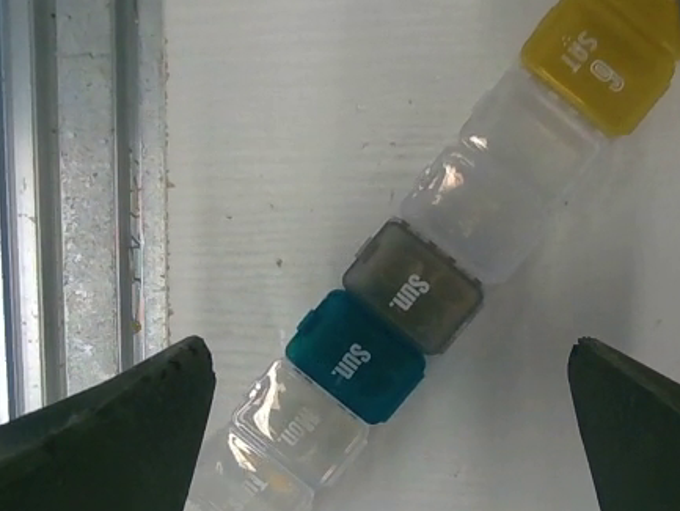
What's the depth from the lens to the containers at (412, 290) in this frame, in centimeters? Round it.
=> I'd say 19 cm.
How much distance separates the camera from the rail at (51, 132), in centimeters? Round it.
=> Somewhere near 23 cm.
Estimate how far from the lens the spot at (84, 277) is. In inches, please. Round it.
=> Roughly 9 in from the viewpoint.
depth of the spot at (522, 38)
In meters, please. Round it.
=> It's roughly 0.20 m from the lens.
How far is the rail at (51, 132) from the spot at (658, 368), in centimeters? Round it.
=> About 23 cm apart.
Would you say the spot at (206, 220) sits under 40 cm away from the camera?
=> yes
